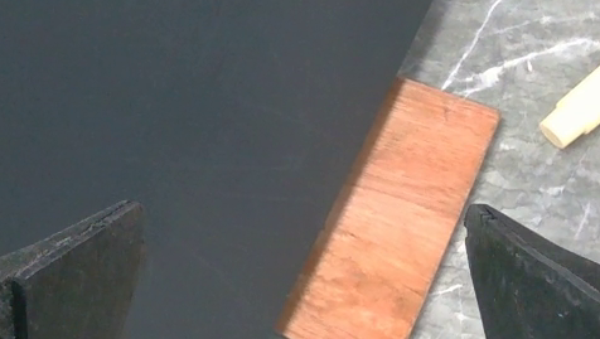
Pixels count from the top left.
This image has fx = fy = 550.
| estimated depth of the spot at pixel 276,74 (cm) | 33.2 |
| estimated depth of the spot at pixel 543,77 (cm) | 42.3 |
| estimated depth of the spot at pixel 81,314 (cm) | 11.5 |
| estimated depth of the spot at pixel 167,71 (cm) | 27.8 |
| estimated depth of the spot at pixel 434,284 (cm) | 40.3 |
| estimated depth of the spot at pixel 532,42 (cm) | 43.3 |
